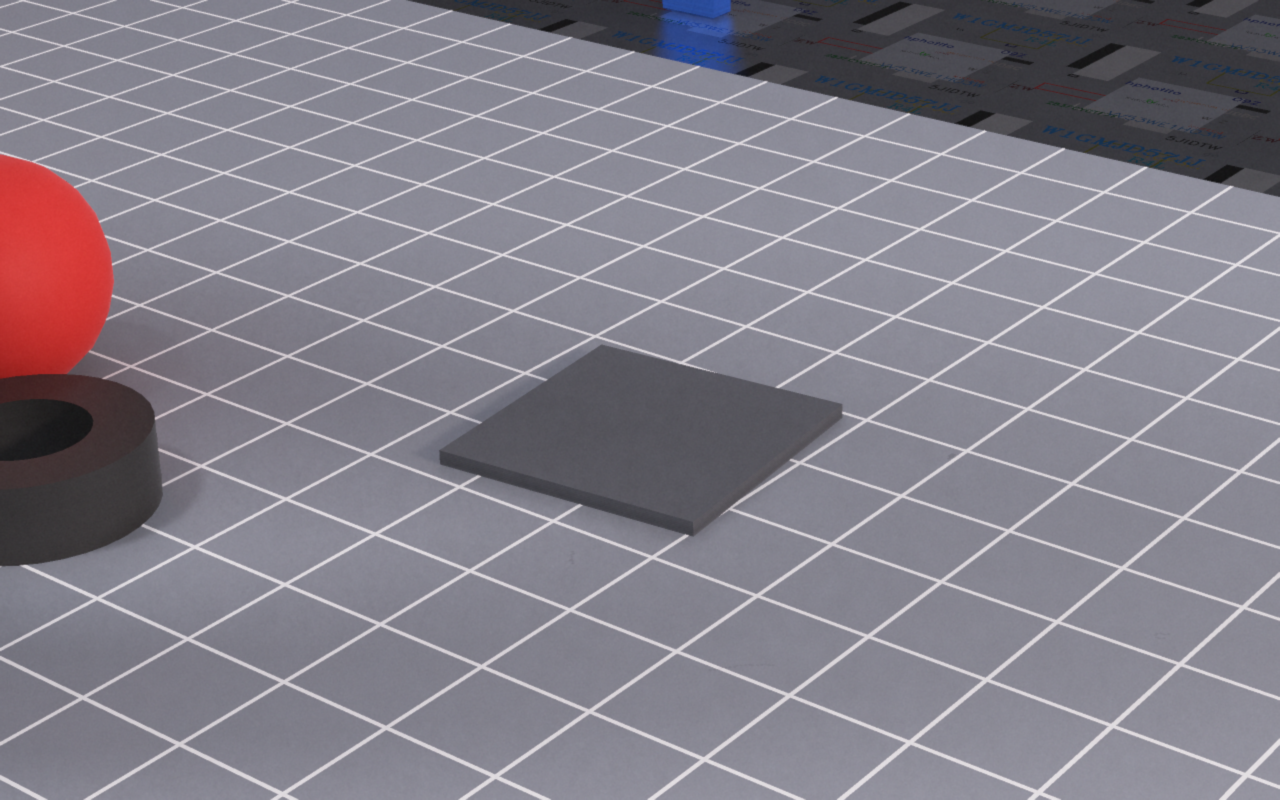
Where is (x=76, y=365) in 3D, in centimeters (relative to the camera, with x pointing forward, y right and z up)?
(65.5, -14.5, 0.9)

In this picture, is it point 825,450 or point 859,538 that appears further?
point 825,450

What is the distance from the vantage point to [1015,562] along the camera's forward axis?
0.553 metres

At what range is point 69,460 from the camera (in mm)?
563

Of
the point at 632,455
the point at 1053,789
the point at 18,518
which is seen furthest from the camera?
the point at 632,455

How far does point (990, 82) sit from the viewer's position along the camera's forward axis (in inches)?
121.49

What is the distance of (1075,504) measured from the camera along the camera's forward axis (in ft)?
1.892

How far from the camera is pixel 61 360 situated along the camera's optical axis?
62.2 centimetres

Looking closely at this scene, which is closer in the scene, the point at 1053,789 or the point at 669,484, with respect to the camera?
the point at 1053,789

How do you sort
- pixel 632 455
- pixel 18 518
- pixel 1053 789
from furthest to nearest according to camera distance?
pixel 632 455 → pixel 18 518 → pixel 1053 789

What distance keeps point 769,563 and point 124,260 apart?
25.1cm

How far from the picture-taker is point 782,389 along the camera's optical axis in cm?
62.5

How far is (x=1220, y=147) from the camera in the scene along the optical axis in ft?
9.402

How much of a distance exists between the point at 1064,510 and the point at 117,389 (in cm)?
22.2

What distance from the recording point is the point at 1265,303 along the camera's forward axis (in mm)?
677

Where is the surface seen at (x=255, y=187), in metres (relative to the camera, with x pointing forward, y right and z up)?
(0.770, -0.117, 0.064)

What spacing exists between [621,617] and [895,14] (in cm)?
288.4

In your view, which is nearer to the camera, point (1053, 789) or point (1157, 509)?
point (1053, 789)

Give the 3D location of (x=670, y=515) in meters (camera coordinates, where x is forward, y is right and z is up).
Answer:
(0.567, 0.007, -0.026)

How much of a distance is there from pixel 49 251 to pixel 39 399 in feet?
0.129

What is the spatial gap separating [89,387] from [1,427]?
0.073 ft

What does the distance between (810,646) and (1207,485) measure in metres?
0.118

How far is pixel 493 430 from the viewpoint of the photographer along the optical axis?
0.608 meters
